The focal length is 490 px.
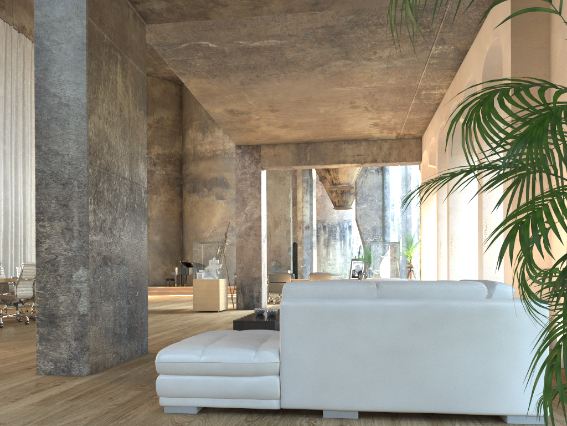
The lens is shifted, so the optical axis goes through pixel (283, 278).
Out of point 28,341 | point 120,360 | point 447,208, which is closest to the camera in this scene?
point 120,360

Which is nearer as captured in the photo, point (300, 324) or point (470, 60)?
point (300, 324)

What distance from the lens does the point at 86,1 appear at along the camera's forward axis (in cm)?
374

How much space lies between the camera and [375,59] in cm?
696

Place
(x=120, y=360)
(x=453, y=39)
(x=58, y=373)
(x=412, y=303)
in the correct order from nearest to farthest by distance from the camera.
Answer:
(x=412, y=303)
(x=58, y=373)
(x=120, y=360)
(x=453, y=39)

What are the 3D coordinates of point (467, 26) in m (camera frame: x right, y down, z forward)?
(2.29, -3.14, 6.07)

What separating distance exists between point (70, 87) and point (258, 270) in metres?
7.80

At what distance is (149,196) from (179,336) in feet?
69.8

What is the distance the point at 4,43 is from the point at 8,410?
638 inches

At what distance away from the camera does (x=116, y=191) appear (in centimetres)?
418

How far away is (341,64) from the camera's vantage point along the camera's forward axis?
280 inches

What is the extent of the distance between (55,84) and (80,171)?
711 millimetres

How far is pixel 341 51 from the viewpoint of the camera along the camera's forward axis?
6.72m

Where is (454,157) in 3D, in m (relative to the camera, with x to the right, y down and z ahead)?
(2.83, -2.00, 8.05)

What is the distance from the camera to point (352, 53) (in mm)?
6766

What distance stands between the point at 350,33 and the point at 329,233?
60.4ft

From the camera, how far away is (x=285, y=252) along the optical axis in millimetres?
18301

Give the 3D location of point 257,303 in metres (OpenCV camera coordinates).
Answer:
(-0.60, 0.58, 11.38)

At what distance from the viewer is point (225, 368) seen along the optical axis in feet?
8.53

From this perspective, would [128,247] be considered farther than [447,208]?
No

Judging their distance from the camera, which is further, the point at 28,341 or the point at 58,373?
the point at 28,341

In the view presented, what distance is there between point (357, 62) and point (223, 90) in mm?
2299

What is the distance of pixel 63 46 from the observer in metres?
3.76
